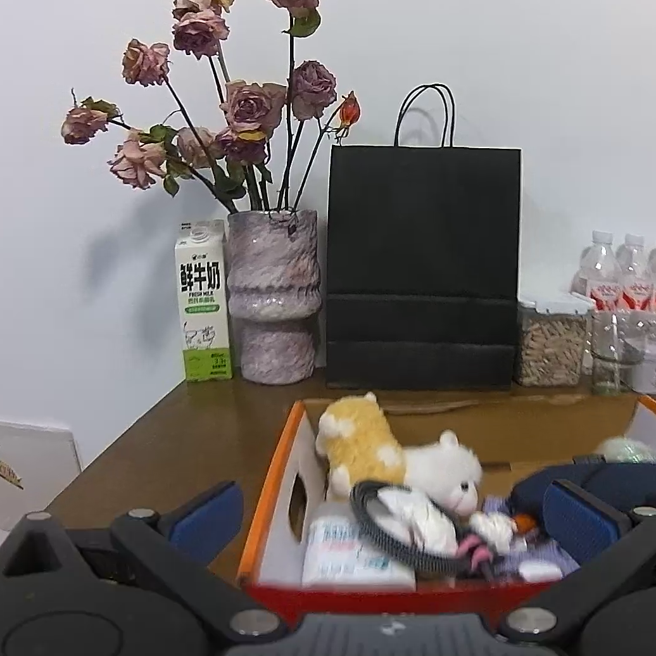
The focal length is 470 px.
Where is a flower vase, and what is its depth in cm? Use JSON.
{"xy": [273, 247], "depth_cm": 58.8}
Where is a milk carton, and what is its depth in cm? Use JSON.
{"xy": [199, 245], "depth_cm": 61.4}
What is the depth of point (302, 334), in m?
0.656
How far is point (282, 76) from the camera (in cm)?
62.1
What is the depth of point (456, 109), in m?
0.637
